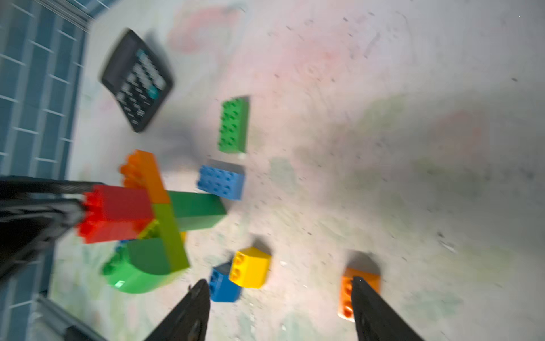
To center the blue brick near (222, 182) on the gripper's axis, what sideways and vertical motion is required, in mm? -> left 72, down 32
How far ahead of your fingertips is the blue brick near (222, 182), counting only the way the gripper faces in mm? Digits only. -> 160
